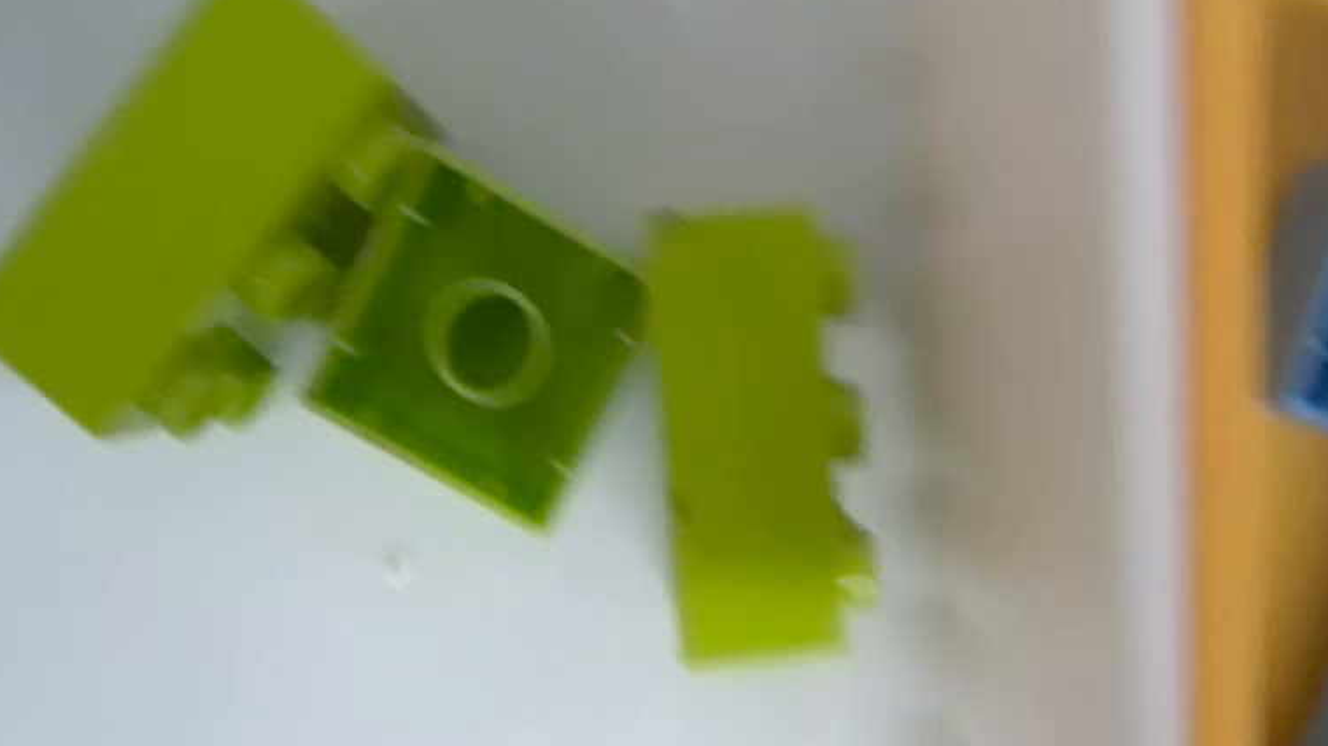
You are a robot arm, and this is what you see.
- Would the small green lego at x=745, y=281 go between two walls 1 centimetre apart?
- No
